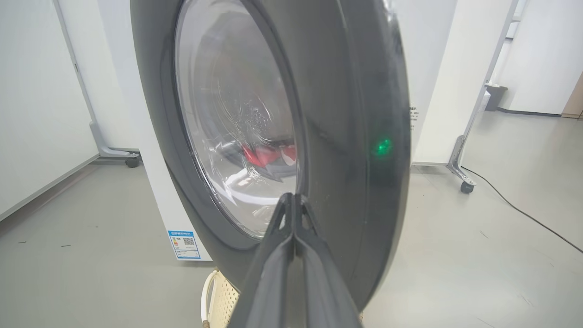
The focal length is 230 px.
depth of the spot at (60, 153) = 0.97 metres
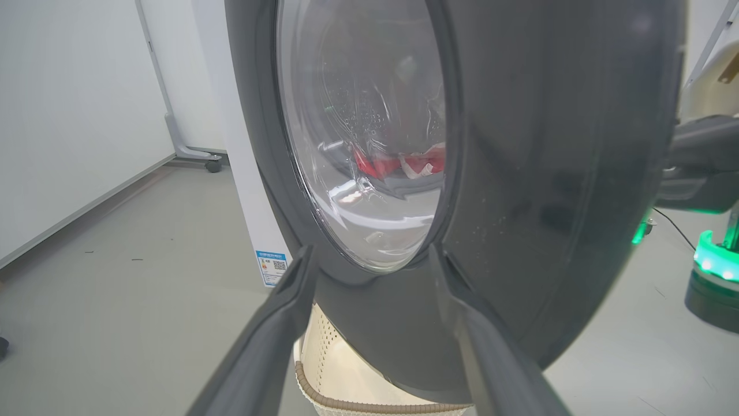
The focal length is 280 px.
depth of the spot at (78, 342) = 0.54 metres
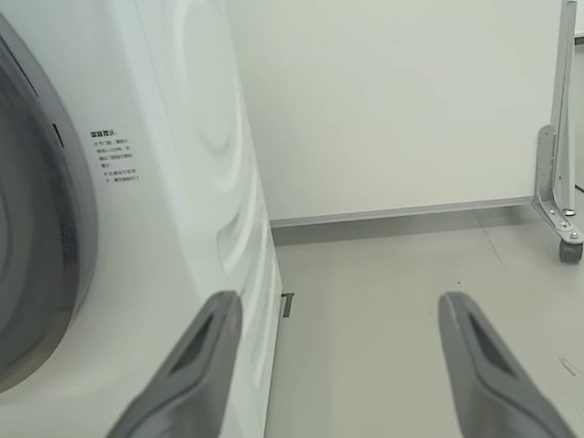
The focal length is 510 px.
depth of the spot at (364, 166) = 1.06 metres
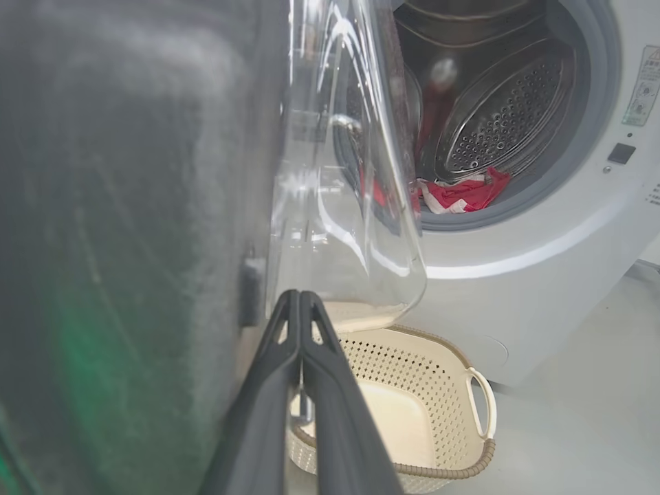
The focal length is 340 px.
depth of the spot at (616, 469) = 0.57 metres
